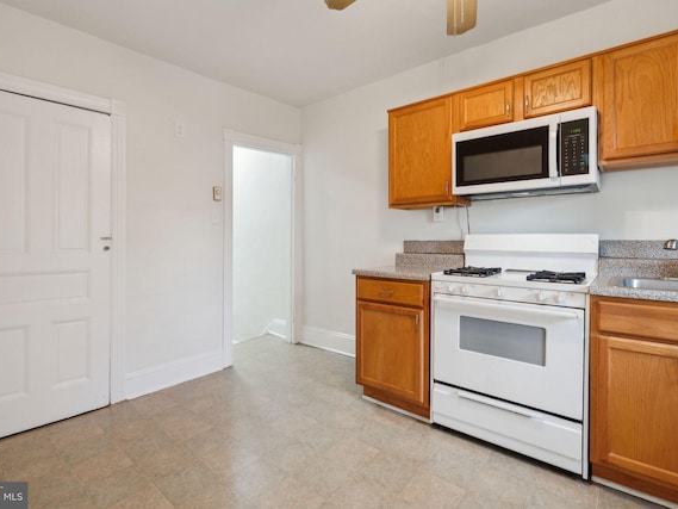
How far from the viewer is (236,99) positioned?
3.45m

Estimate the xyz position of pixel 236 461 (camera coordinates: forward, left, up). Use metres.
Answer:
(2.05, 0.53, -1.08)

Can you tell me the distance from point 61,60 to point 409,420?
3150 millimetres

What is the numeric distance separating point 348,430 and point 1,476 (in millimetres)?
1777

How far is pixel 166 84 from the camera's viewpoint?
2971mm

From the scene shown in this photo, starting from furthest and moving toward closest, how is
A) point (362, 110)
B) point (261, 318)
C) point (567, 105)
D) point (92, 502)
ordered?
point (261, 318)
point (362, 110)
point (567, 105)
point (92, 502)

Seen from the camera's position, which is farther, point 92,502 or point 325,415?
point 325,415

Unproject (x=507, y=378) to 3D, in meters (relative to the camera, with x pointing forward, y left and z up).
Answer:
(2.12, -0.88, -0.65)

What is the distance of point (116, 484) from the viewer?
1863 mm

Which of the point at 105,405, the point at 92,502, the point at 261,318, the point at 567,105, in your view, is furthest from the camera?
the point at 261,318

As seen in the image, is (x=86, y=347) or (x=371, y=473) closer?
(x=371, y=473)

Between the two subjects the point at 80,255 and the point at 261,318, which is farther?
the point at 261,318

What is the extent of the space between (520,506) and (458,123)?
6.98ft

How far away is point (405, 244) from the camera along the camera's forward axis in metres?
3.24

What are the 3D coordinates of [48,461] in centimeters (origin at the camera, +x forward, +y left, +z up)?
(202, 151, -108)

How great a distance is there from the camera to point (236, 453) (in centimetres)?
212

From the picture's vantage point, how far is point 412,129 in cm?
281

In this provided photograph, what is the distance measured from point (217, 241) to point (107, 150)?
3.43 ft

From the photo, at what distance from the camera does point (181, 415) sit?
8.31 feet

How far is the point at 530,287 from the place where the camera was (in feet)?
6.67

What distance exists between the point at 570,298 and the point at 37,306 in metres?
2.96

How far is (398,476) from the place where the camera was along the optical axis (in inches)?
77.0

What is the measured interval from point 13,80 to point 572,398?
3.47 m
